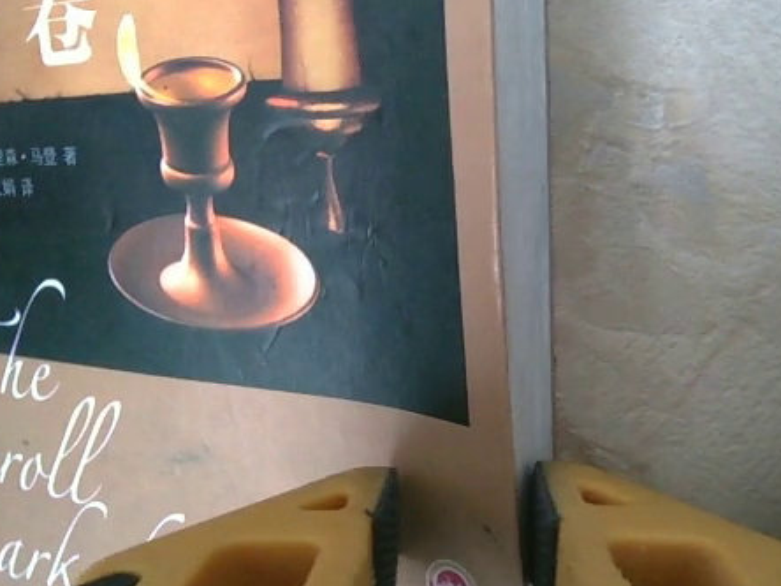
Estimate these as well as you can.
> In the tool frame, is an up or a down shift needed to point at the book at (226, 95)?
up
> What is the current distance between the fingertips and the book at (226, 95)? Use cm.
6.3
